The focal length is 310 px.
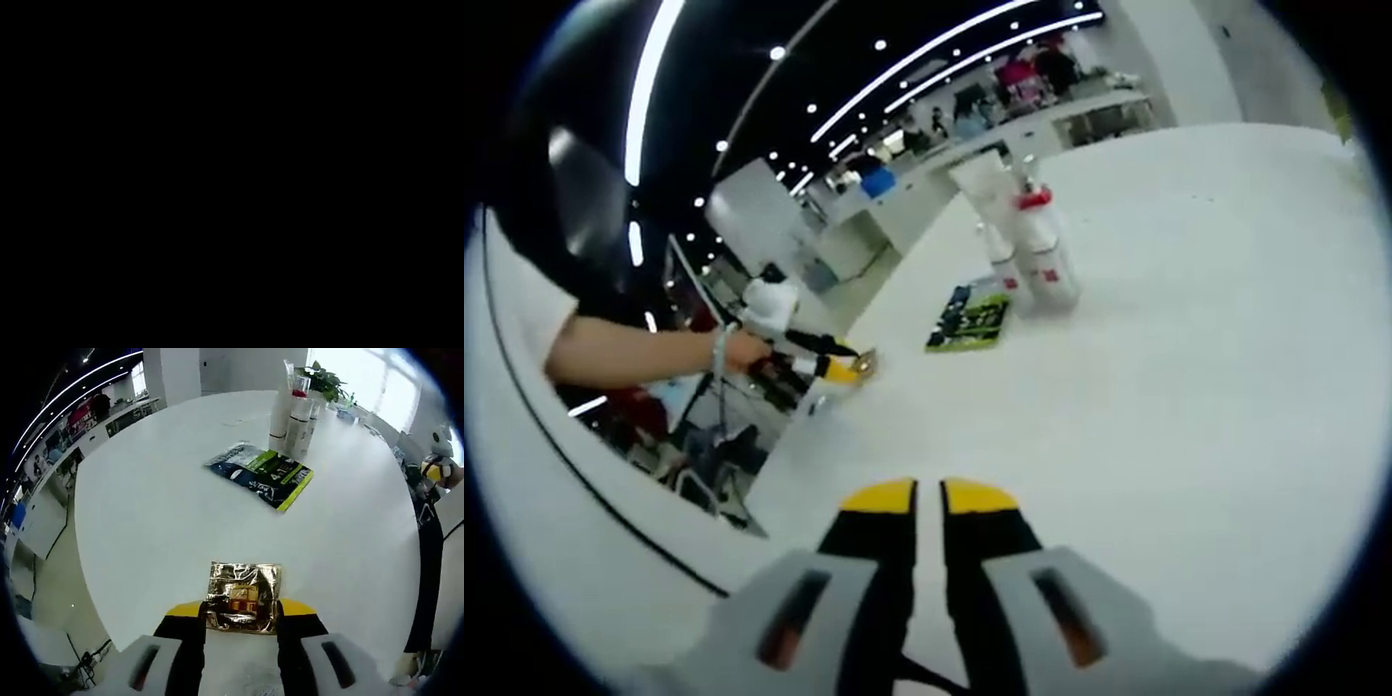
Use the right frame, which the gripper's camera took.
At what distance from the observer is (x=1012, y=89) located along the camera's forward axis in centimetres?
313.1

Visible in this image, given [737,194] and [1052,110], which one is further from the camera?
[737,194]

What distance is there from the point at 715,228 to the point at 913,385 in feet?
16.107

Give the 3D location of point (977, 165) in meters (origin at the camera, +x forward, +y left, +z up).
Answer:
(0.279, -0.051, 0.188)

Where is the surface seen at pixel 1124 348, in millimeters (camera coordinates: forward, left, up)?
(240, -180, -4)

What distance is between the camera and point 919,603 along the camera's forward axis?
0.175 metres

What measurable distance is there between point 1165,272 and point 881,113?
5.862 metres

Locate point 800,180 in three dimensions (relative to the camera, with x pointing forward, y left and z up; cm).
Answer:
(424.6, 215.9, 274.8)

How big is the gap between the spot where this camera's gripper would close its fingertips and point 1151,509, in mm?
148

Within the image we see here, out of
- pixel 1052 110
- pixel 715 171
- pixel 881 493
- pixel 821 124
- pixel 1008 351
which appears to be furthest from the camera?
pixel 821 124

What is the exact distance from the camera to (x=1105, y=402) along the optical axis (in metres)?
0.220

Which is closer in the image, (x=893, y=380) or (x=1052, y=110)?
(x=893, y=380)

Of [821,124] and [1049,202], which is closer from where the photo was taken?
[1049,202]

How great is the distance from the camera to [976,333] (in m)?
0.376

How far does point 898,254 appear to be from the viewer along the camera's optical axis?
3.384 meters

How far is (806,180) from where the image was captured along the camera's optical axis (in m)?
4.298

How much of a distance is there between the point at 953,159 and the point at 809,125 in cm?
341.5

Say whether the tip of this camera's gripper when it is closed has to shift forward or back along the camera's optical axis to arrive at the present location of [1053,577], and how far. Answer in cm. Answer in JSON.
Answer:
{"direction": "back", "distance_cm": 7.9}

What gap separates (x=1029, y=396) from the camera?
27.2 cm

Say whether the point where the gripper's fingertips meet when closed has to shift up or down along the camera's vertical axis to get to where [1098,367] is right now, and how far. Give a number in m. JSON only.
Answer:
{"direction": "up", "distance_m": 0.034}

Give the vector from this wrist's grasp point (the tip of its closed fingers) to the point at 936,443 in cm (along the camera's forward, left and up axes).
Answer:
(16.7, 0.5, -4.4)

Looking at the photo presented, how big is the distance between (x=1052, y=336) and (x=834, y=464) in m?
0.302

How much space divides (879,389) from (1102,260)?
0.350 metres

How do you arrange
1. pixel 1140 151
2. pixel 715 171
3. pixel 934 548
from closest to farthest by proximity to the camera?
1. pixel 934 548
2. pixel 1140 151
3. pixel 715 171

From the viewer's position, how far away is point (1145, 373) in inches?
8.31

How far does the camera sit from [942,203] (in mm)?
2476

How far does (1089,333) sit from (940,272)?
0.358 metres
